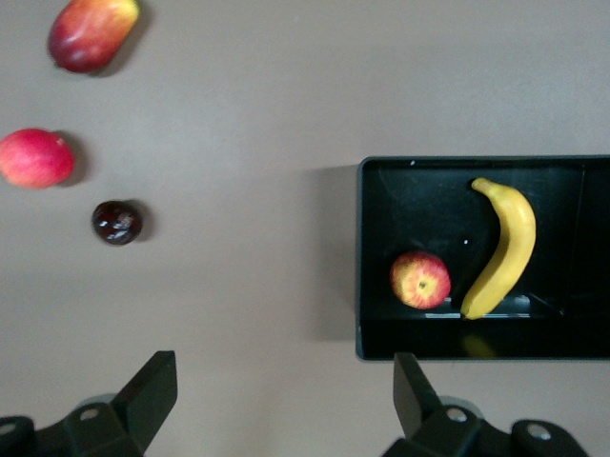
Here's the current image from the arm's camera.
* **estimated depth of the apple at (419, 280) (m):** 0.456
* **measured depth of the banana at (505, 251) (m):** 0.474
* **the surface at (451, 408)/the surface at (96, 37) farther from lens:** surface at (96, 37)
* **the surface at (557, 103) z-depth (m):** 0.467
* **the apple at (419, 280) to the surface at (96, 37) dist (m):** 0.480
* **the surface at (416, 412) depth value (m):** 0.118
